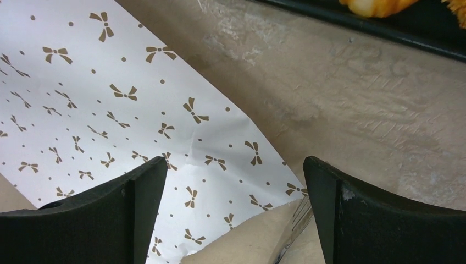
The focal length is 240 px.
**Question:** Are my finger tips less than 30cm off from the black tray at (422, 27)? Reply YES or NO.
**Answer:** YES

